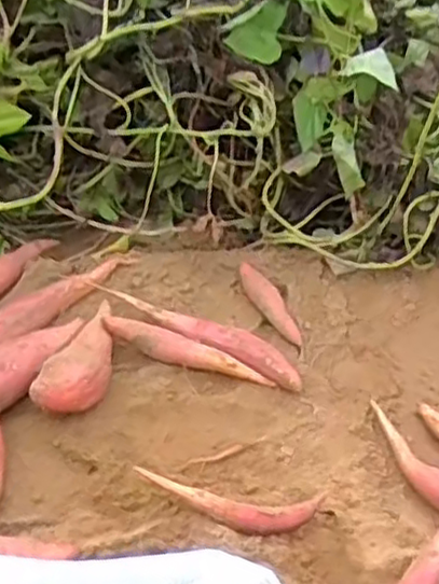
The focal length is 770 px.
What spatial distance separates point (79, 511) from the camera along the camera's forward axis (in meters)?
0.72

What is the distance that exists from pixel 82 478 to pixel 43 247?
1.163ft

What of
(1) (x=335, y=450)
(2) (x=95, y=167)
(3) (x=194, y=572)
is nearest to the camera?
(3) (x=194, y=572)

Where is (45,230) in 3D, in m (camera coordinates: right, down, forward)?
(-0.238, -0.085, 1.075)

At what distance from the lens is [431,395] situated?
0.83 m

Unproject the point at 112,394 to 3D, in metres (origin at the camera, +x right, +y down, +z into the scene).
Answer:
(-0.114, 0.111, 0.831)

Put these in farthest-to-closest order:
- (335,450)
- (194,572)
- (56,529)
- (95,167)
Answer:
(95,167), (335,450), (56,529), (194,572)

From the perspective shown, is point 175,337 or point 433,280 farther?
point 433,280

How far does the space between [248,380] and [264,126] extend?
294mm

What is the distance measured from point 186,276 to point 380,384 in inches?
10.73

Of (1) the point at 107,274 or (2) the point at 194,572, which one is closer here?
(2) the point at 194,572

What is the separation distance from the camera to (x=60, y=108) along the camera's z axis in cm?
94.6

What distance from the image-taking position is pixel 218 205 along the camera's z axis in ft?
3.57

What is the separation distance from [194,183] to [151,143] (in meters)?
0.10

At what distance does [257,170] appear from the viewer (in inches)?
38.02

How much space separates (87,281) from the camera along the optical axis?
2.956ft

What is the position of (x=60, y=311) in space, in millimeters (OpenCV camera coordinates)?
(-183, 23, 905)

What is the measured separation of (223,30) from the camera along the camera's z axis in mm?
919

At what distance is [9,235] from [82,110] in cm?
22.8

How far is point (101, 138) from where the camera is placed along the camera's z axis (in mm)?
932

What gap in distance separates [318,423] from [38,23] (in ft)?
1.97

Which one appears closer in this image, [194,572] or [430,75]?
[194,572]

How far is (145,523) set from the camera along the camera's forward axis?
2.342ft
